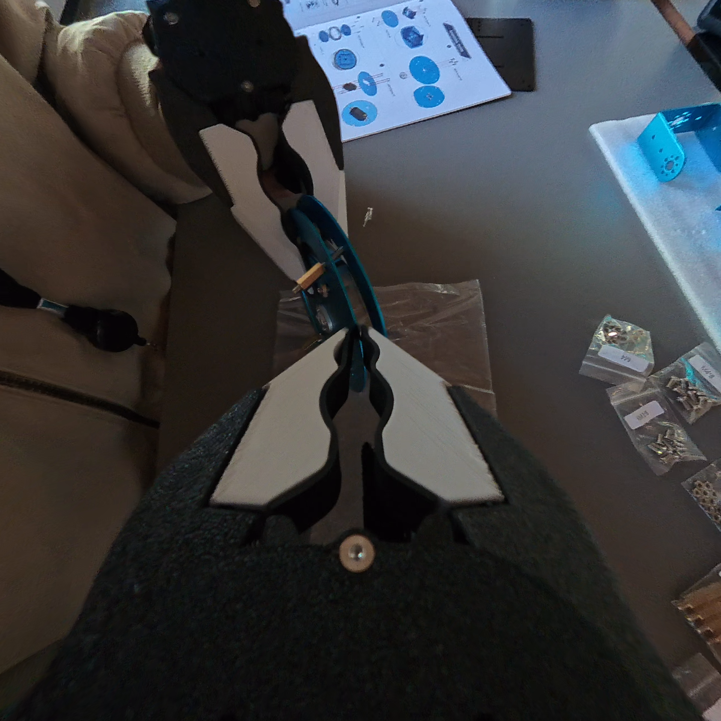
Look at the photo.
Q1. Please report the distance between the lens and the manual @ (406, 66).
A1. It's 0.356 m away.

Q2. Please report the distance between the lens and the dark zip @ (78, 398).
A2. It's 0.206 m away.

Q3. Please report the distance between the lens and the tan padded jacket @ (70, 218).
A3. It's 0.211 m away.

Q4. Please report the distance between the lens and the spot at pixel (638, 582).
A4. It's 0.190 m away.

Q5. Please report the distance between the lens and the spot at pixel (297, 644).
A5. It's 0.042 m away.

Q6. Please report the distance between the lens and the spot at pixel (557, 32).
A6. It's 0.364 m away.

